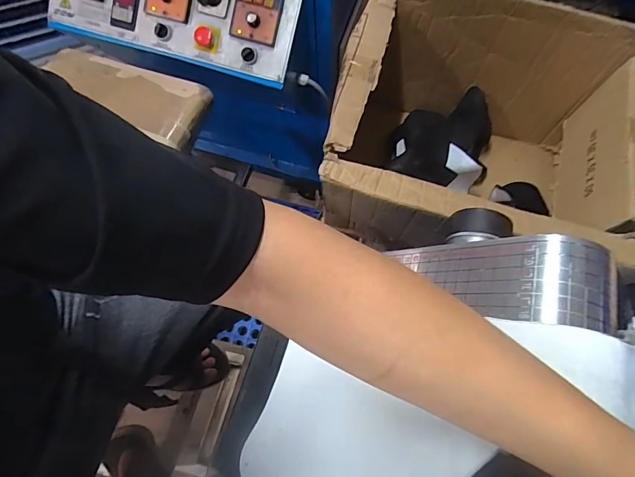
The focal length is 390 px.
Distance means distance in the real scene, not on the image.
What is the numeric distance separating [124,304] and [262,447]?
0.222 meters

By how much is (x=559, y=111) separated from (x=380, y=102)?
1.304 feet

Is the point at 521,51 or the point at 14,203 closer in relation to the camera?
the point at 14,203

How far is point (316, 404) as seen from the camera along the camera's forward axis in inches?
13.95

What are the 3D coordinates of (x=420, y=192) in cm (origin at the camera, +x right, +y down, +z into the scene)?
(15.1, -6.6, 56.5)

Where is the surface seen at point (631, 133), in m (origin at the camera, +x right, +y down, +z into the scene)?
(0.497, -0.165, 0.596)

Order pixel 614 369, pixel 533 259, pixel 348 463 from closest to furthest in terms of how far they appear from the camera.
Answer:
pixel 614 369 → pixel 533 259 → pixel 348 463

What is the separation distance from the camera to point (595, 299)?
9.75 inches

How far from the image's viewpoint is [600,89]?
0.753 m

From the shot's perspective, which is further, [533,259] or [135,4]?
[135,4]

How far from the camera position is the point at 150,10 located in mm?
822

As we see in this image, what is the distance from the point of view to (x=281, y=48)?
790 millimetres

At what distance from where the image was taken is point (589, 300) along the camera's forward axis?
247 mm

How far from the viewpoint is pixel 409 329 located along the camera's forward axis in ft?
0.567

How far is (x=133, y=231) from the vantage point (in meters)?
0.162

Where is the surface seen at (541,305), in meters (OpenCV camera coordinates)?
(0.149, 0.045, 0.253)

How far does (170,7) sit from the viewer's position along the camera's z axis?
817 mm

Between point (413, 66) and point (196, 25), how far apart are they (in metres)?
0.453

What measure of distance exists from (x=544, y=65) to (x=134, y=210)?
2.816 ft

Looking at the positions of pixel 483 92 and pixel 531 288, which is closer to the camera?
pixel 531 288

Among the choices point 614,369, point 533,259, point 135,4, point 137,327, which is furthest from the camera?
point 135,4

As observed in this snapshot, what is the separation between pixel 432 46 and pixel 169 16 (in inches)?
21.07

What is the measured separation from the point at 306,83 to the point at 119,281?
81.3cm
